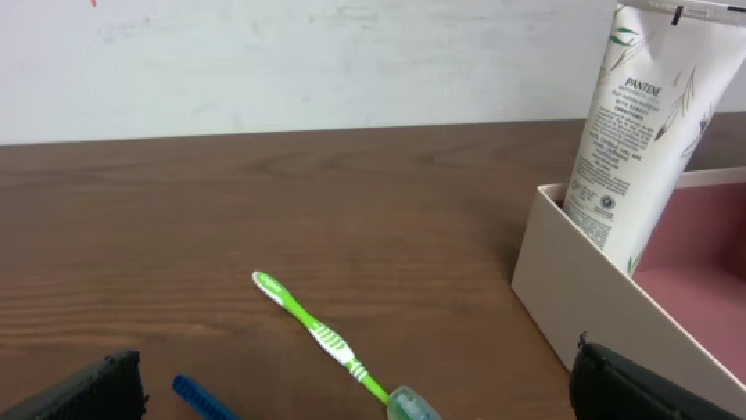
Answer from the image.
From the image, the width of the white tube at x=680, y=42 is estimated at 6 cm.
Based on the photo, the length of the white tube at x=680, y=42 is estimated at 12 cm.
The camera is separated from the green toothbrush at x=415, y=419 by 24 cm.
